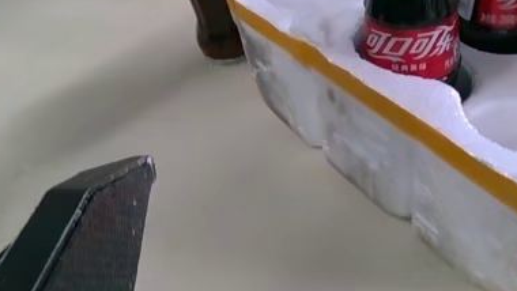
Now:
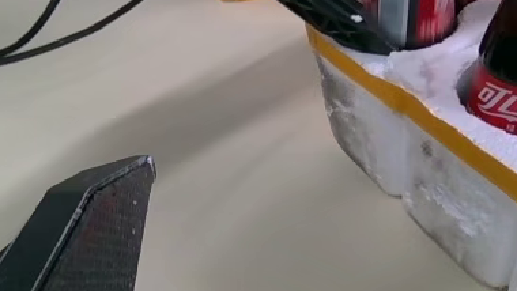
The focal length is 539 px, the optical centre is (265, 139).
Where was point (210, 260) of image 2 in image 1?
[149, 215]
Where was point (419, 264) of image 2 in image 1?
[337, 202]
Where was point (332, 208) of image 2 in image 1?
[260, 161]
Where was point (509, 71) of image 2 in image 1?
[387, 16]
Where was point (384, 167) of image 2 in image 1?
[303, 120]
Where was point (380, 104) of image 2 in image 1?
[290, 59]
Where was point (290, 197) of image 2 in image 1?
[222, 155]
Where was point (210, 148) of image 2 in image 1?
[148, 118]
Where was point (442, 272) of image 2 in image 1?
[357, 208]
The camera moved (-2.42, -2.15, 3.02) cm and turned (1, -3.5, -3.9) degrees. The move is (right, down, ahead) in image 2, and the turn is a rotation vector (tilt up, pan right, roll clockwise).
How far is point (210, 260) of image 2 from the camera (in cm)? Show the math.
In image 1: (149, 215)
Lens distortion: small
With the camera's turn undone = (149, 215) rotated by (-1, 3.5, 3.9) degrees = (178, 217)
Shift in y = 217 - 260 = -43 px
Pixels from centre = 217 - 139 = 78 px
Depth = (focal length * move down - pixels from centre * move ahead) / shift = (539 * (-2.15) - 78 * 3.02) / (-43) = (-1158.85 - 235.56) / (-43) = -1394.41 / (-43) = 32.4 cm
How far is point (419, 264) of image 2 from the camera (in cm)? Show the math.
In image 1: (337, 202)
Lens distortion: small
With the camera's turn undone = (337, 202) rotated by (-1, 3.5, 3.9) degrees = (366, 218)
Shift in x = 366 - 419 = -53 px
Pixels from centre = 366 - 265 = 101 px
Depth = (focal length * move right - pixels from centre * move ahead) / shift = (539 * (-2.42) - 101 * 3.02) / (-53) = (-1304.38 - 305.02) / (-53) = -1609.4 / (-53) = 30.4 cm
